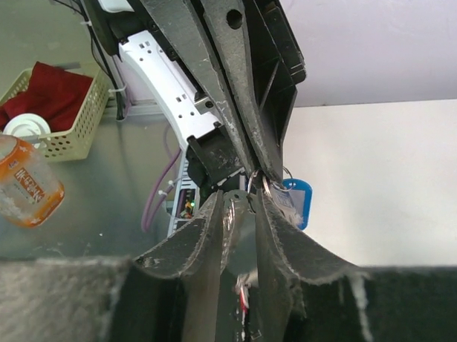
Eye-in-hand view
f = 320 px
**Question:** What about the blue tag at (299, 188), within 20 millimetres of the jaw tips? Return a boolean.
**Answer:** false

